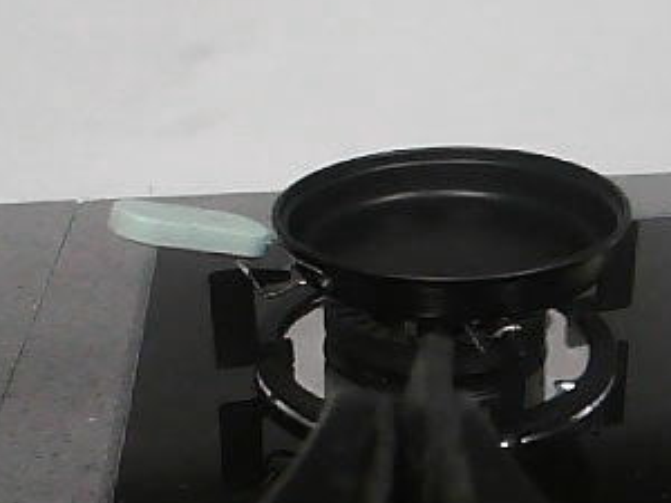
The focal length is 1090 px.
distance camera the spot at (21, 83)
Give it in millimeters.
about 757 mm
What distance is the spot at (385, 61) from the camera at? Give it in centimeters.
about 77.1 cm
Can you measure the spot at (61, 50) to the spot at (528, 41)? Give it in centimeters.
about 32.2 cm
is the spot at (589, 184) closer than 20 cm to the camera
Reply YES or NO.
NO
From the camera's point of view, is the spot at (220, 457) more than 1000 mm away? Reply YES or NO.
NO
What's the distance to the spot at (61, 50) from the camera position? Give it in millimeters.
about 749 mm
